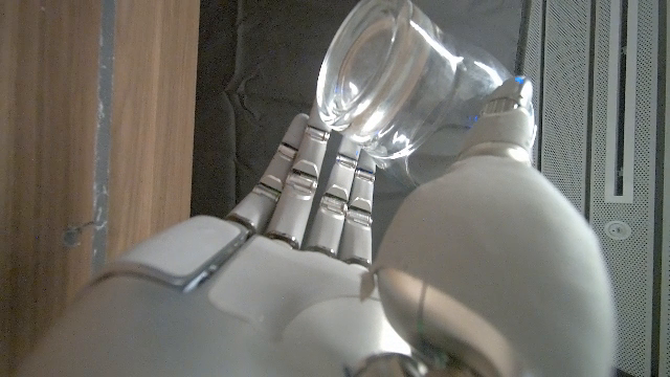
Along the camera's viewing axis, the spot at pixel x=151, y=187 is 27.8 centimetres out.
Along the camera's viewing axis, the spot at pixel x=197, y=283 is 5.8 centimetres out.
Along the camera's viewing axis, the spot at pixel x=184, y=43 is 36.9 centimetres out.
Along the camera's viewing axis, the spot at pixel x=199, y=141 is 43.8 centimetres out.
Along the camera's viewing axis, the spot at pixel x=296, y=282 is 6.8 centimetres out.
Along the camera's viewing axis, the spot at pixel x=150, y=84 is 26.6 centimetres out.
